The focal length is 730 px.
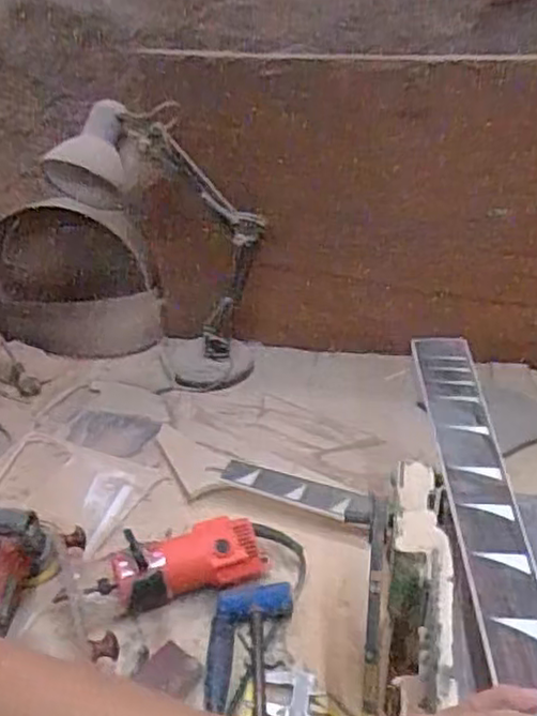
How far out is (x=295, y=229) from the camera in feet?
3.68

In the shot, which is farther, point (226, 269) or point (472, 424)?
point (226, 269)

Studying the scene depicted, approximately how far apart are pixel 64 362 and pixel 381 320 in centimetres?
55.4

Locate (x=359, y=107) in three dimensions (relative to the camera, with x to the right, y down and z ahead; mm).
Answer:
(108, -297, 909)

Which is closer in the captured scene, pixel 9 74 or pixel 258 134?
pixel 258 134

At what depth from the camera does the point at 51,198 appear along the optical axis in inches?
48.81

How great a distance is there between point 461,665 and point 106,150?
32.84 inches

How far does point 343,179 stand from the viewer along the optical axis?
40.41 inches

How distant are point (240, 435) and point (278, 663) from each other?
39.7cm

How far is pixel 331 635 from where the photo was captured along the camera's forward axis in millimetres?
778

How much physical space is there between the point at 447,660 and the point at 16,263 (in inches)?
42.94

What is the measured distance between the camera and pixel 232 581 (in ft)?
2.72

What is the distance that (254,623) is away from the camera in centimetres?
79.1

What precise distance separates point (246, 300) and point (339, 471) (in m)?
0.37

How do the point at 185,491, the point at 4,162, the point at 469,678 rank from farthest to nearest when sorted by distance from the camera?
the point at 4,162, the point at 185,491, the point at 469,678

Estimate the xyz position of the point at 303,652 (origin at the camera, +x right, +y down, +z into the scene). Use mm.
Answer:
(38, 316, 765)

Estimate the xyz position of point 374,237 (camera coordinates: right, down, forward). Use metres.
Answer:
(0.159, -0.181, 1.137)

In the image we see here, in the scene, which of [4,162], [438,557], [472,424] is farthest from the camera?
[4,162]

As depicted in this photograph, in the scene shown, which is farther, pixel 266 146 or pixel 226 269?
pixel 226 269

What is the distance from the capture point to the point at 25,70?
45.71 inches

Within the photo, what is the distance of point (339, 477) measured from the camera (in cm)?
102.3

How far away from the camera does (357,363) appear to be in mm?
1250

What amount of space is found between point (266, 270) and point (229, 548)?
523 mm
